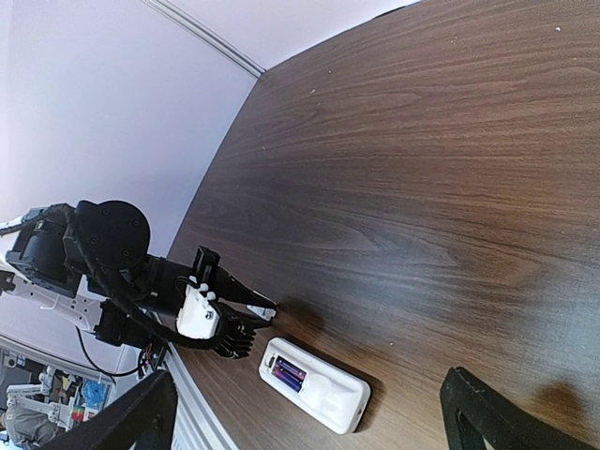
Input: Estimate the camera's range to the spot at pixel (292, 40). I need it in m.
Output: 0.716 m.
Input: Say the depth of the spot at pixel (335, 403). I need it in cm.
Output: 22.6 cm.
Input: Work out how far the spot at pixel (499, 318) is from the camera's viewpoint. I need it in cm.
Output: 18.3 cm.
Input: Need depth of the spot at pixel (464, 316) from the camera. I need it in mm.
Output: 203 mm.
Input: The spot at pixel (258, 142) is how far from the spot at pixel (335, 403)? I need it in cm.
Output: 50.9 cm.
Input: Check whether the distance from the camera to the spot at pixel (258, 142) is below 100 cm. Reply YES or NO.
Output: YES.
